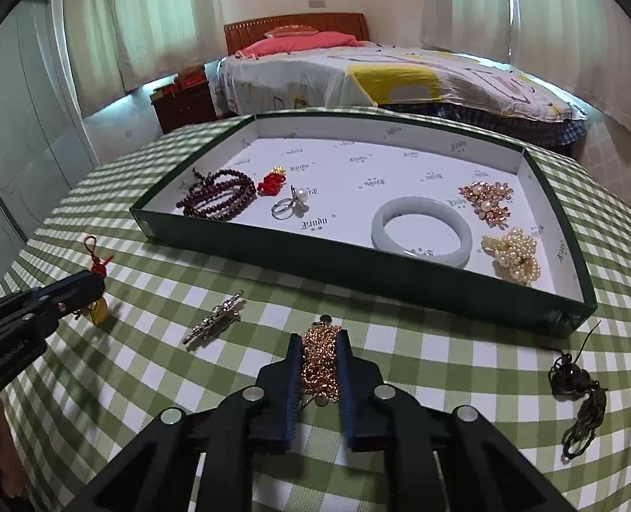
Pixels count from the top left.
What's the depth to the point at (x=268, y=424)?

Around 6.5cm

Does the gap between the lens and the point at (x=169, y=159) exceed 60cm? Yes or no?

No

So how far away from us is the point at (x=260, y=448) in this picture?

Around 6.0cm

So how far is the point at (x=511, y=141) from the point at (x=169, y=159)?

Around 57.7cm

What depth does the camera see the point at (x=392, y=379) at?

Around 11.3cm

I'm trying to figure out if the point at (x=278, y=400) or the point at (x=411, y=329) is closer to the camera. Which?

The point at (x=278, y=400)

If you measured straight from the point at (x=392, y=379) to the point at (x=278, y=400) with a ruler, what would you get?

Around 6.3cm

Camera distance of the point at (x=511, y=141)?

Around 36.1cm

